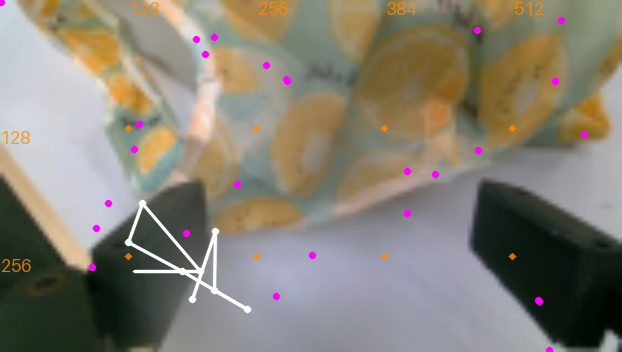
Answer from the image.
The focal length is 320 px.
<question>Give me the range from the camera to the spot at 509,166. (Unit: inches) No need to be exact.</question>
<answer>7 in</answer>
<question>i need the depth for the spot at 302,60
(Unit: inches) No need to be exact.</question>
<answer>5 in</answer>
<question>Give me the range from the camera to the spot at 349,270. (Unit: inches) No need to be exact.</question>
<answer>6 in</answer>
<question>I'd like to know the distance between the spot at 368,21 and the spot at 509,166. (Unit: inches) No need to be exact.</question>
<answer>5 in</answer>
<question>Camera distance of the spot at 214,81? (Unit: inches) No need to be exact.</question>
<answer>5 in</answer>
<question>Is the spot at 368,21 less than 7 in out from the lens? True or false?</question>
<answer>True</answer>
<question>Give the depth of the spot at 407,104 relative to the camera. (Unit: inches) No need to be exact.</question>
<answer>6 in</answer>
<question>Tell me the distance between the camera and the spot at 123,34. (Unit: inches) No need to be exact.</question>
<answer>9 in</answer>
